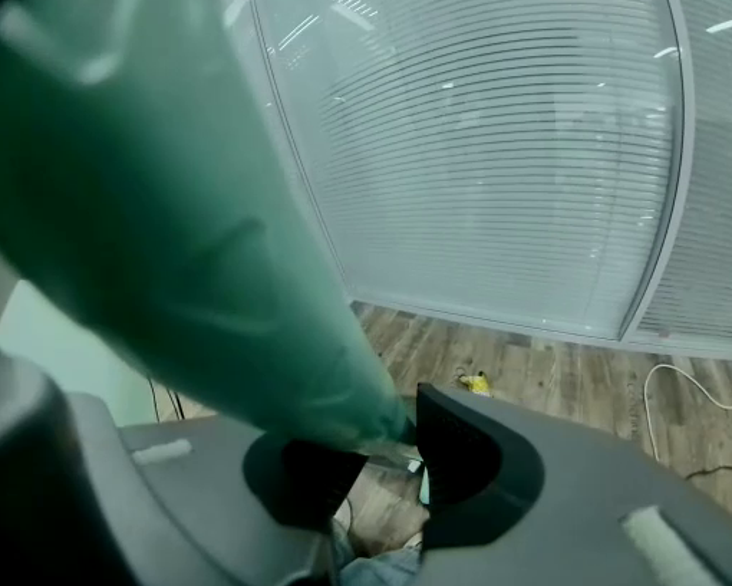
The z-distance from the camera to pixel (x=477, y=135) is 45.3 cm.
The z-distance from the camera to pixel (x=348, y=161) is 74.3 cm.
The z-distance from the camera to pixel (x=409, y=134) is 55.8 cm.
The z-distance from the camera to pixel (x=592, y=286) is 46.2 cm.
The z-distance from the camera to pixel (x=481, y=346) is 71.8 cm.
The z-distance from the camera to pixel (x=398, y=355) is 82.8 cm.
